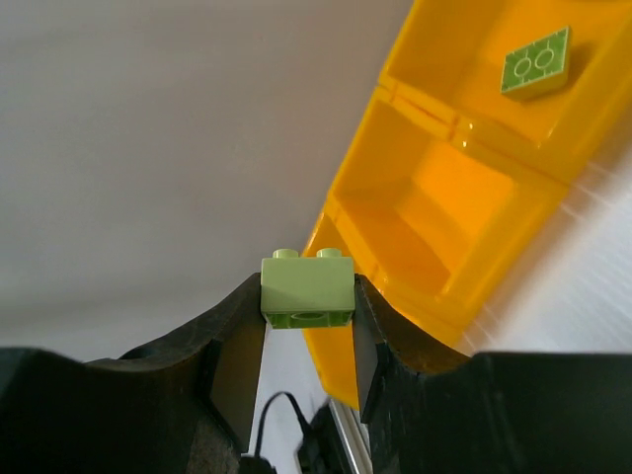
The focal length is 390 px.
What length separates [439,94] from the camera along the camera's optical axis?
1.180 feet

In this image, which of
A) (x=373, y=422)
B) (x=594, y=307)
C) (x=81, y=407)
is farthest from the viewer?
(x=594, y=307)

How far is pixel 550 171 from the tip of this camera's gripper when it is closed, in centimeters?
17.2

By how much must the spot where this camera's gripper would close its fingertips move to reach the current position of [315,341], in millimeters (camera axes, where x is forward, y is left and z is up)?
(231, 3, -86)

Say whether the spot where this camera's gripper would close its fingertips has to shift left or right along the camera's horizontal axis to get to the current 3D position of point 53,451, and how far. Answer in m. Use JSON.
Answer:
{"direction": "left", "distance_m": 0.021}

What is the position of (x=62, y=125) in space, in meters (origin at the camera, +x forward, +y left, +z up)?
(0.394, 0.269, 0.111)

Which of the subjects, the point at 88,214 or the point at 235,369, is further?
the point at 88,214

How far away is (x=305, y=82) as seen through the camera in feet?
1.448

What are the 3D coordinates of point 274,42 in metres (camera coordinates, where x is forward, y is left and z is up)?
(0.409, 0.054, 0.203)

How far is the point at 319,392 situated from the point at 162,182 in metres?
0.323

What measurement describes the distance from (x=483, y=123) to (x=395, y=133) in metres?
0.137

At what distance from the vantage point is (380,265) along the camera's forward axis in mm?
297

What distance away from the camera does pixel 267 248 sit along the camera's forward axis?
0.560 meters

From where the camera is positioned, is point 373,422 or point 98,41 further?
point 98,41

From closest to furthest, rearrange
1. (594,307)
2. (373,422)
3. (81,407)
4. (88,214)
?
(81,407) < (373,422) < (594,307) < (88,214)

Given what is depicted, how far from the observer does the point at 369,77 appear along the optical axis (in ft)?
1.499

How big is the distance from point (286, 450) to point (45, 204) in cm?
44.2

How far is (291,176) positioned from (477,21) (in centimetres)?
26.9

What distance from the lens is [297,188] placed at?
51.6cm

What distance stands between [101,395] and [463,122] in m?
0.245

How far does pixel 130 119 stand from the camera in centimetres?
41.1

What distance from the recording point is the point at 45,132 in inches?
15.48

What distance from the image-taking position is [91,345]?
1.845 ft

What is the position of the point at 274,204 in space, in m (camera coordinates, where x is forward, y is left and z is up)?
(0.521, 0.068, 0.039)

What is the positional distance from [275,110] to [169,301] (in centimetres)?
31.6

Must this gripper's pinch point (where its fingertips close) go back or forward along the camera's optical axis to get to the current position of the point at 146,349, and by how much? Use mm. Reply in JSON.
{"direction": "back", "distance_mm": 71}

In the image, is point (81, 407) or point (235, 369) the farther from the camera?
point (235, 369)
